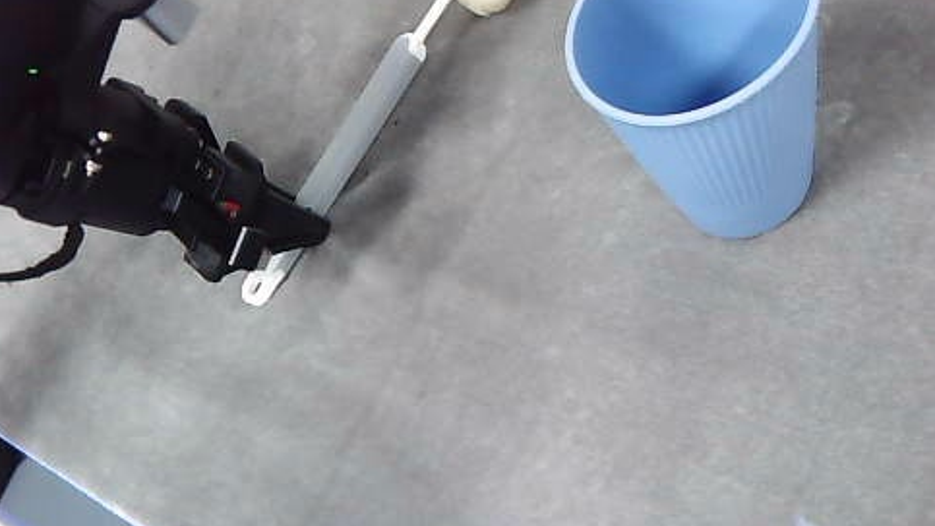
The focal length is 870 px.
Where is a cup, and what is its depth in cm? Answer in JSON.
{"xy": [693, 33], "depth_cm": 33.5}
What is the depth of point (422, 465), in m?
0.400
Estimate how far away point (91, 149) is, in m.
0.346
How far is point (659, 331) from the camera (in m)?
0.373
